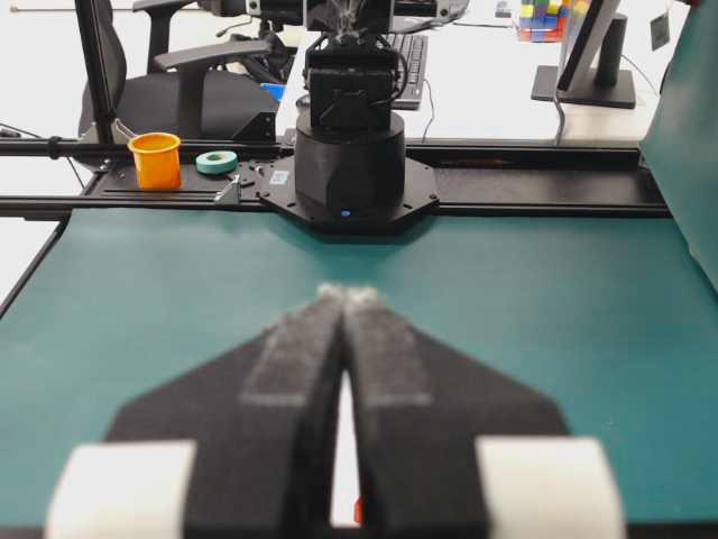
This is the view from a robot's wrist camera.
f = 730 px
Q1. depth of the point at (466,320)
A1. Approx. 66.1 cm.

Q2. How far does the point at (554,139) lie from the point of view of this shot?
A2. Approx. 102.9 cm.

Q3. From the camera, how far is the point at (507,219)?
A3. Approx. 83.8 cm.

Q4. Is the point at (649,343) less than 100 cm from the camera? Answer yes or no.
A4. Yes.

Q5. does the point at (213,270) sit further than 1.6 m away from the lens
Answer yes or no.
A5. No.

